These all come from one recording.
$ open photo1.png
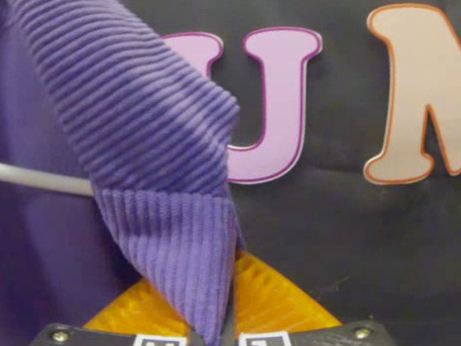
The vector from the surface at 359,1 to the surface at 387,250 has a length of 45.5 cm.
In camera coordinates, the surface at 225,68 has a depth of 49.2 cm.
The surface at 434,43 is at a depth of 34.4 cm.
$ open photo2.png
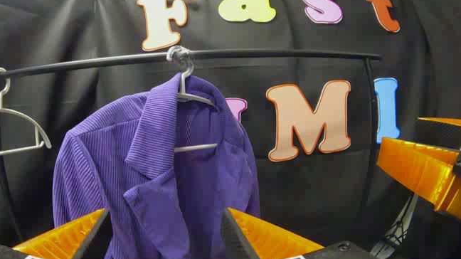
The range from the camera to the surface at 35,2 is 44.4 cm.
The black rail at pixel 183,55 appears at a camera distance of 34.5 cm.
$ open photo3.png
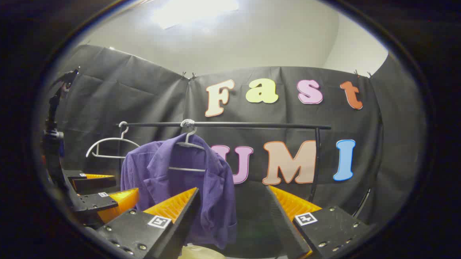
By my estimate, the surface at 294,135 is 69.1 cm from the camera.
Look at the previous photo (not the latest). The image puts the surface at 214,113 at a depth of 40.9 cm.
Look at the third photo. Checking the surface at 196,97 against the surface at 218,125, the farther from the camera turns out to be the surface at 196,97.
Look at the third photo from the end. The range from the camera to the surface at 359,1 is 37.8 cm.
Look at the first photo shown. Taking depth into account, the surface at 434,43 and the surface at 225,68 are 33.5 cm apart.
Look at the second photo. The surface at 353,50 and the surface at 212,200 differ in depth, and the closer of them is the surface at 212,200.
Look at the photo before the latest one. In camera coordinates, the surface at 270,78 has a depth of 75.6 cm.
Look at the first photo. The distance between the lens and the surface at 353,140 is 45.2 cm.
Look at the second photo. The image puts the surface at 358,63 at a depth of 72.9 cm.
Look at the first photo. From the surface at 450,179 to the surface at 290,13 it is 39.8 cm.
